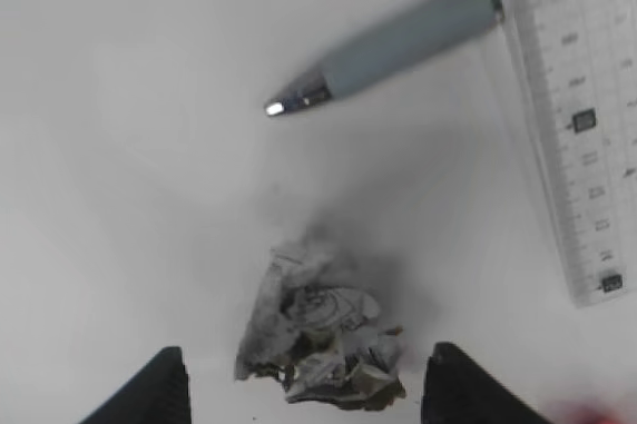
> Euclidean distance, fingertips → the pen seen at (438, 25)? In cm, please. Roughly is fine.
The pen seen at (438, 25) lies roughly 8 cm from the fingertips.
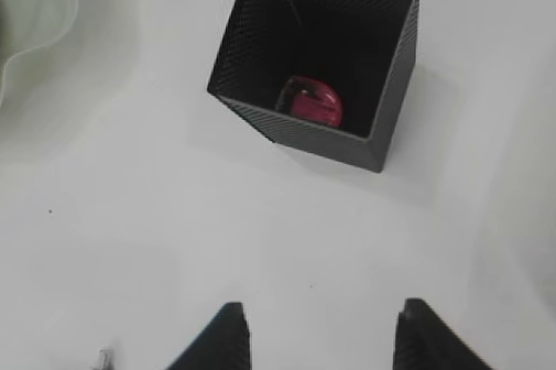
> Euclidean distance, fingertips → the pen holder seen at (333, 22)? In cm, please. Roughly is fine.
The pen holder seen at (333, 22) lies roughly 21 cm from the fingertips.
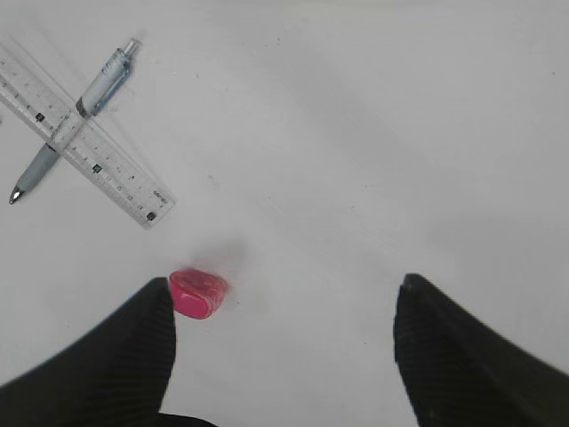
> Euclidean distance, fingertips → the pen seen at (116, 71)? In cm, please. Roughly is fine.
The pen seen at (116, 71) lies roughly 24 cm from the fingertips.
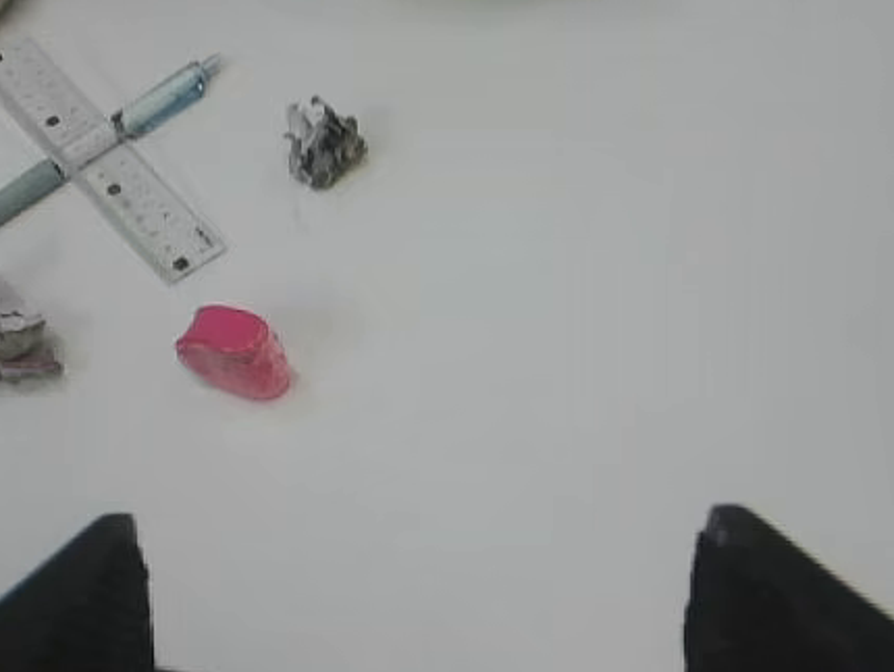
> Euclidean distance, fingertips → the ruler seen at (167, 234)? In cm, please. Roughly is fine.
The ruler seen at (167, 234) lies roughly 34 cm from the fingertips.
